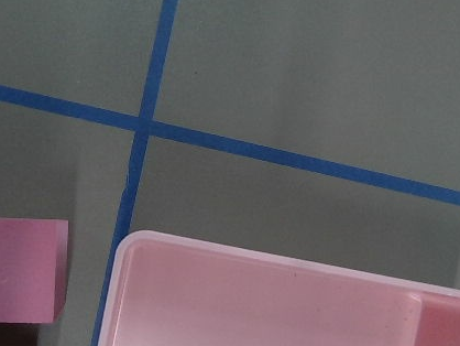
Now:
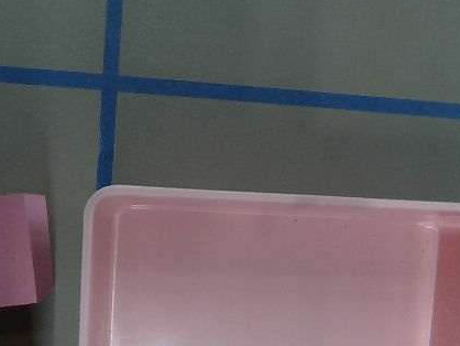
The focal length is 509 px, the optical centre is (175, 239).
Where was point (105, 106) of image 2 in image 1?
[136, 146]
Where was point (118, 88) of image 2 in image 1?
[150, 132]
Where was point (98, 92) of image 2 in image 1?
[132, 132]
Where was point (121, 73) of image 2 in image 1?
[155, 118]
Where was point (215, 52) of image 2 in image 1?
[243, 112]
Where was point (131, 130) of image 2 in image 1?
[157, 172]
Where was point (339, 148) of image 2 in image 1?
[342, 214]
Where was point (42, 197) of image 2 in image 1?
[66, 223]
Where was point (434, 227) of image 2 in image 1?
[418, 298]
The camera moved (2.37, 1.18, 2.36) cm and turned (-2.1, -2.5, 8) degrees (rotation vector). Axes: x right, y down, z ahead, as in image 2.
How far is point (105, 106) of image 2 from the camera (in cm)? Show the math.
Same point in image 1: (136, 146)
Lens distortion: small
Without the rotation = (136, 146) rotated by (2.1, 2.5, -8) degrees = (144, 132)
Shift in x = 144 - 105 = 39 px
Pixels from centre = 144 - 175 = -31 px
Depth = (focal length * move right - pixels from centre * move ahead) / shift = (509 * 2.37 - (-31) * 2.36) / 39 = (1206.33 - (-73.16)) / 39 = 1279.49 / 39 = 32.8 cm
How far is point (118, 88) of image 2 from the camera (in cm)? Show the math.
Same point in image 1: (150, 132)
Lens distortion: small
Without the rotation = (150, 132) rotated by (2.1, 2.5, -8) degrees = (156, 116)
Shift in x = 156 - 118 = 38 px
Pixels from centre = 156 - 175 = -19 px
Depth = (focal length * move right - pixels from centre * move ahead) / shift = (509 * 2.37 - (-19) * 2.36) / 38 = (1206.33 - (-44.84)) / 38 = 1251.17 / 38 = 32.9 cm
